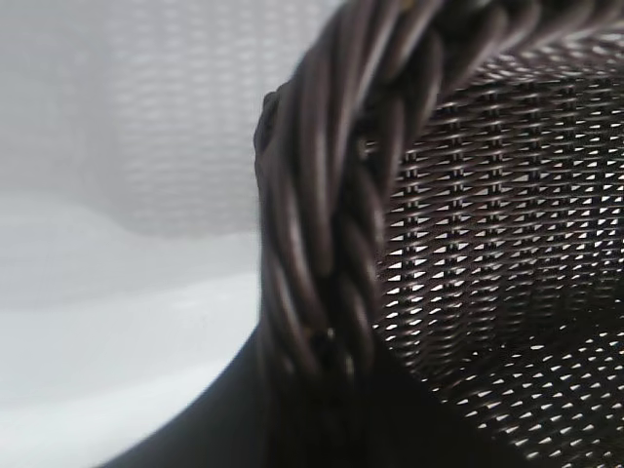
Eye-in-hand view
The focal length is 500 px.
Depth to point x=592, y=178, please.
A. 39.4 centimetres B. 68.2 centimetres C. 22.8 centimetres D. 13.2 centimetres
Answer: C
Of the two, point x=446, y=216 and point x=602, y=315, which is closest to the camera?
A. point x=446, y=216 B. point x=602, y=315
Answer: A
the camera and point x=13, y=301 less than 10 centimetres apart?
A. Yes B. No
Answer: B
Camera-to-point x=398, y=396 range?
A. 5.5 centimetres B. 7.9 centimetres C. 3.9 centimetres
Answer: B
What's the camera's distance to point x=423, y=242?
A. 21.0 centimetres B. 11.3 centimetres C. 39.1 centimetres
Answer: A
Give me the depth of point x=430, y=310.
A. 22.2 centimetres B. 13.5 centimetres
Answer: A
